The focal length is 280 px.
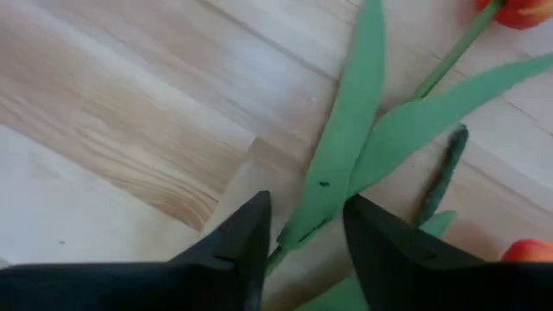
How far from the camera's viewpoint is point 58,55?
100 mm

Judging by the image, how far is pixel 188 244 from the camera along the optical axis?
0.108 m

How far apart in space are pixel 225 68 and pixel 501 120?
4.51 inches

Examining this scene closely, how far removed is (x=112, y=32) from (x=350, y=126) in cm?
9.4

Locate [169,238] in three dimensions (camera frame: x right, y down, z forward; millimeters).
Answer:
(-42, 31, 107)

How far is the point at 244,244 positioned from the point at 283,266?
50mm

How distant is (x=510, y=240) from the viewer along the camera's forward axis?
0.120m

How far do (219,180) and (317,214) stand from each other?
0.128 ft

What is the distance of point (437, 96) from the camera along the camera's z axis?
0.105 m

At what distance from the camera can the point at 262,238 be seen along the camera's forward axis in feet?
0.274

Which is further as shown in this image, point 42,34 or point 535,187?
point 535,187

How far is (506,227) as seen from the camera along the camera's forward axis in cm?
11.9

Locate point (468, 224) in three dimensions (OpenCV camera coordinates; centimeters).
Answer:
(8.0, 2.8, 11.8)

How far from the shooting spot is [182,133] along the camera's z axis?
0.106 meters

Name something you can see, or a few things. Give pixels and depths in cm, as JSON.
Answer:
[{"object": "long green leaf", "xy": [321, 187], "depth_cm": 10.2}]

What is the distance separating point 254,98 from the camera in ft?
0.353
